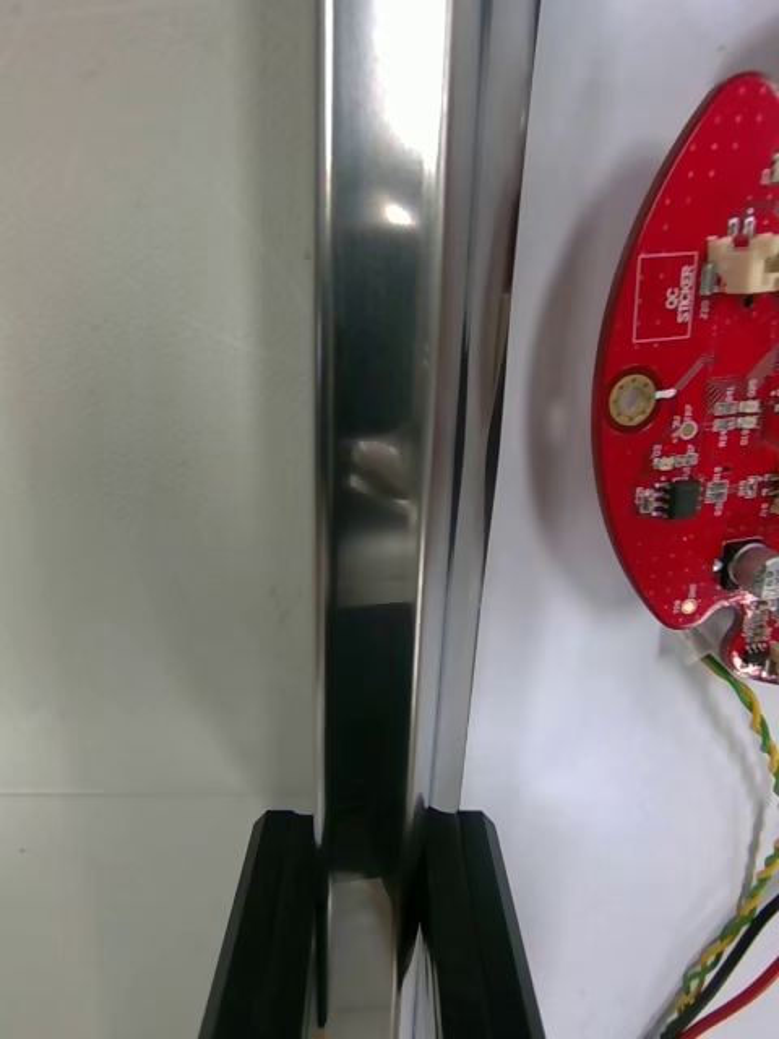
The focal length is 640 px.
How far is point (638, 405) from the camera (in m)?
0.074
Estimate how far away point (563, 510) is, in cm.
9.3
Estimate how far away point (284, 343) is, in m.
0.086
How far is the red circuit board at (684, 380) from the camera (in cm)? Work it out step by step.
Actual size ≈ 6.0 cm
Edges: (684, 127), (684, 629)
Size in the image = 629 - 127 = 502 px
Depth = focal length × actual size / size in the image = 640 × 6.0 / 502 = 7.6 cm
